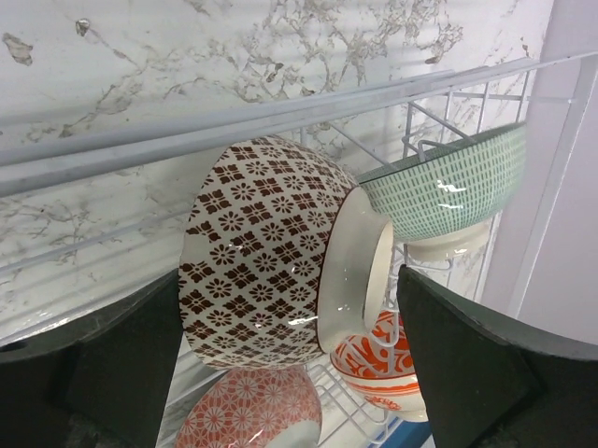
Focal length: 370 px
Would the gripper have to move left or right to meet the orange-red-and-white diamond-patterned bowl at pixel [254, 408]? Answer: I'd say left.
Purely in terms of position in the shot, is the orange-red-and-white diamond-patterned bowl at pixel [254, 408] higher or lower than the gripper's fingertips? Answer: The orange-red-and-white diamond-patterned bowl at pixel [254, 408] is lower in the shot.
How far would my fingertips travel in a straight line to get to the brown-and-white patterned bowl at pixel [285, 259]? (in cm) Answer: I'd put it at 2.8cm.
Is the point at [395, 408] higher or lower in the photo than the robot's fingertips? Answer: The point at [395, 408] is lower in the photo.
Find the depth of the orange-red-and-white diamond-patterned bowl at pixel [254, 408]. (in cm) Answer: 22.6cm or so.
